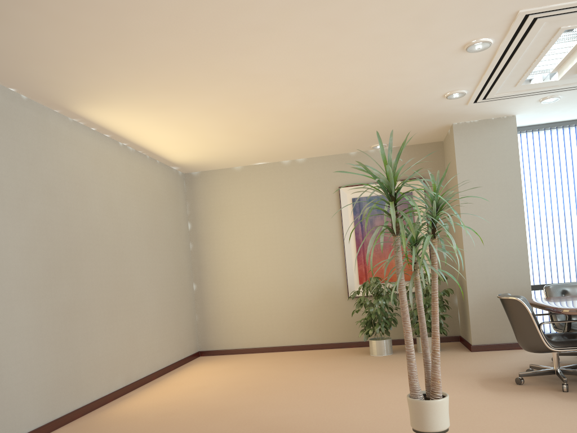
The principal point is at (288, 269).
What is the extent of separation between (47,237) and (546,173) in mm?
6542

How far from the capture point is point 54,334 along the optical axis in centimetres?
464

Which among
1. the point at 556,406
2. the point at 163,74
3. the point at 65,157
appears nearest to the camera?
the point at 556,406

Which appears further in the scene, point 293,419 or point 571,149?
point 571,149

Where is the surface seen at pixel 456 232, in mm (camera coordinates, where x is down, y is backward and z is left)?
(-529, -7030, -2380)

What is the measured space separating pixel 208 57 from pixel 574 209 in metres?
5.66

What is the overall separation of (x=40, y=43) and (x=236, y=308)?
515 centimetres

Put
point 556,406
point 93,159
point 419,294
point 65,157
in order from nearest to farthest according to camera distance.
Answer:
point 419,294, point 556,406, point 65,157, point 93,159

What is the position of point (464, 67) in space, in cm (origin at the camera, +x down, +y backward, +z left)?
(-191, -471, -166)

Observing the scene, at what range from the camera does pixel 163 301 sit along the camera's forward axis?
7024 millimetres

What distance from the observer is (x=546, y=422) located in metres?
3.62

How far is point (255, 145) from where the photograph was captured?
6.85m

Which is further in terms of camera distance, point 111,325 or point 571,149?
point 571,149

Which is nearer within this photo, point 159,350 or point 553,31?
point 553,31

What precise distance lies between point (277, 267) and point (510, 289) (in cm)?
343

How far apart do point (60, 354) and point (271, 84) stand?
10.7 ft

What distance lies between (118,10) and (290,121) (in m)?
2.91

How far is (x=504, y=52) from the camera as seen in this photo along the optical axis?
443 centimetres

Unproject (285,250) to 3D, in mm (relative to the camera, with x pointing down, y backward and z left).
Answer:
(-310, -7959, 41)

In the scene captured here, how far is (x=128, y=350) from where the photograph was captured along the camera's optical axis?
19.6 ft

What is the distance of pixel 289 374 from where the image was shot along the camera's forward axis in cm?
614

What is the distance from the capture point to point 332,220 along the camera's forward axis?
7.83m

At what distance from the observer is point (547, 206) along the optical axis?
712cm
